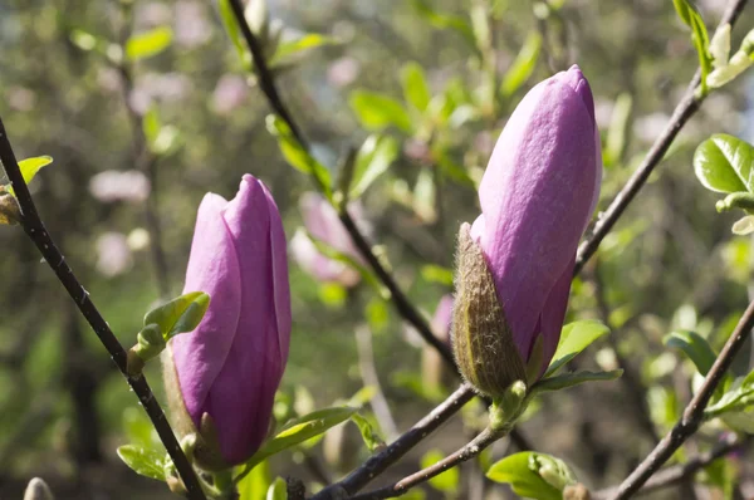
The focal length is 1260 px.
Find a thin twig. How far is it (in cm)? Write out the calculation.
Location: (375, 383)
Endpoints: (358, 327), (391, 441)
Size in the image = sqrt((391 - 358)**2 + (441 - 327)**2) = 119 px
True size ~ 5.9 cm
Distance = focal length * true size / size in the image = 1260 * 5.9 / 119 = 62.5 cm
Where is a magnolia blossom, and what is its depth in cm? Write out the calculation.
Location: (234, 328)
Endpoints: (219, 466), (249, 175)
Size in the image = sqrt((249 - 219)**2 + (466 - 175)**2) = 293 px
True size ~ 7.3 cm
Distance = focal length * true size / size in the image = 1260 * 7.3 / 293 = 31.4 cm
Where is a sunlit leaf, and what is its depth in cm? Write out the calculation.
Location: (574, 380)
Endpoints: (532, 387), (622, 372)
Size in the image = sqrt((622 - 532)**2 + (387 - 372)**2) = 91 px
True size ~ 2.2 cm
Distance = focal length * true size / size in the image = 1260 * 2.2 / 91 = 30.5 cm
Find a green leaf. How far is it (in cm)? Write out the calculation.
Location: (299, 434)
Endpoints: (234, 480), (357, 408)
Size in the image = sqrt((357 - 234)**2 + (480 - 408)**2) = 143 px
True size ~ 3.6 cm
Distance = focal length * true size / size in the image = 1260 * 3.6 / 143 = 31.7 cm
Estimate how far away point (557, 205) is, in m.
0.286
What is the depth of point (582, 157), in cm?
28.5
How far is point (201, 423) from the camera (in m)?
0.313
